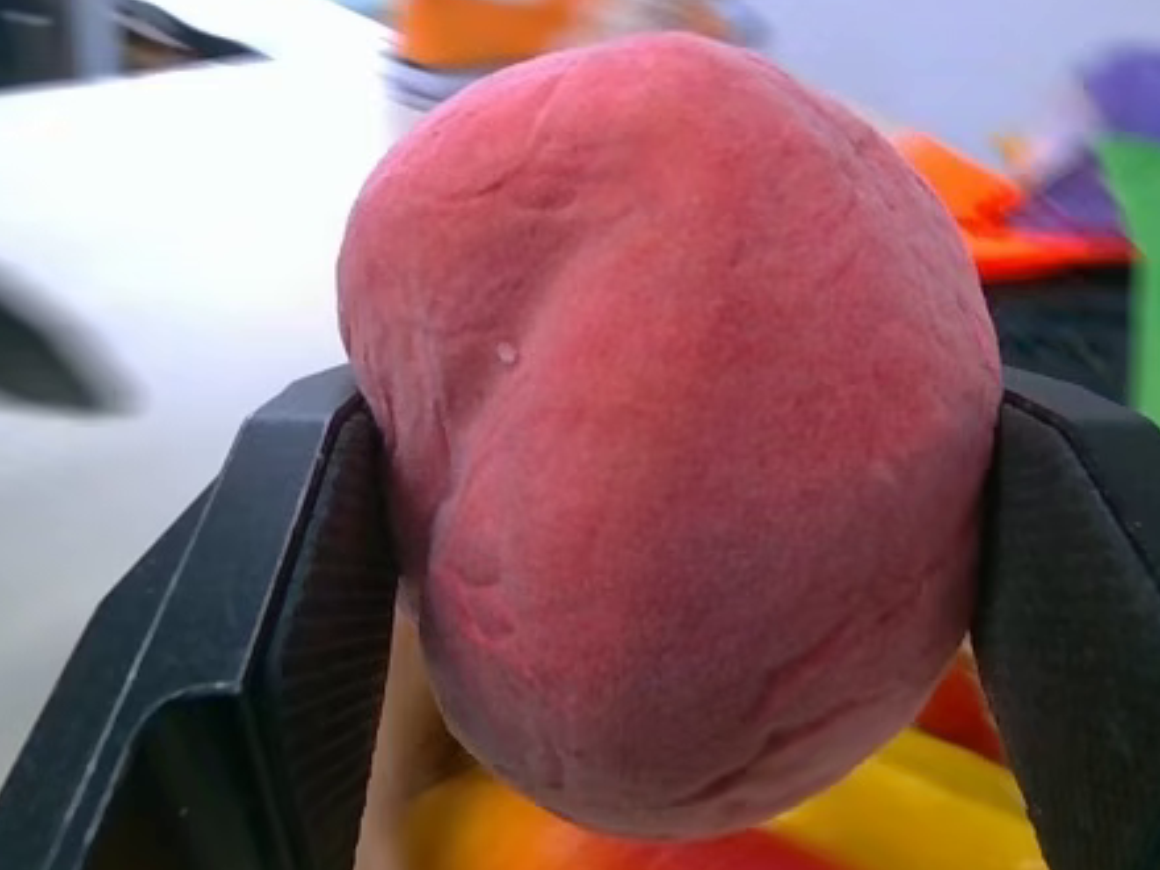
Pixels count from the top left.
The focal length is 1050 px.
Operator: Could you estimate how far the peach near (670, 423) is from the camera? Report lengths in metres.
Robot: 0.073 metres.
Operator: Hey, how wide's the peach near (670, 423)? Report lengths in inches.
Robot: 2.0 inches.
